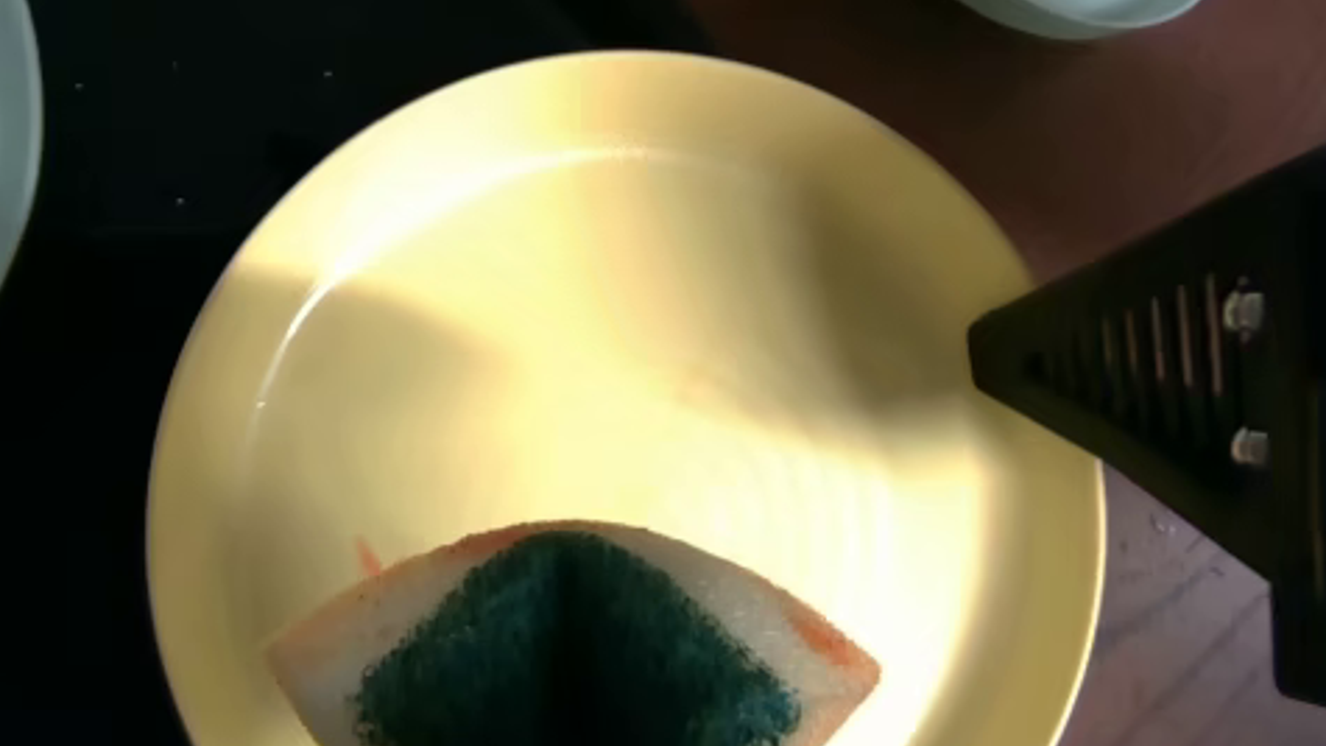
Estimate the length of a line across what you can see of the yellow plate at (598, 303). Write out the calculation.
Real span ≈ 18.5 cm
Opposite edges: (156, 462), (1101, 545)
Span in pixels = sqrt((1101 - 156)^2 + (545 - 462)^2) = 949 px
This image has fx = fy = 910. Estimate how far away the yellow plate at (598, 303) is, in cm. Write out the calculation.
Depth = focal length * real span / span in pixels = 910 * 18.5 / 949 = 17.7 cm
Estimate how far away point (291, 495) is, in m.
0.178
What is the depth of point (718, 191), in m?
0.189
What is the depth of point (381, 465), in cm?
18.1
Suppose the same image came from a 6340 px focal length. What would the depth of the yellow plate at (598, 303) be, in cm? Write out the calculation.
Depth = focal length * real span / span in pixels = 6340 * 18.5 / 949 = 123.6 cm
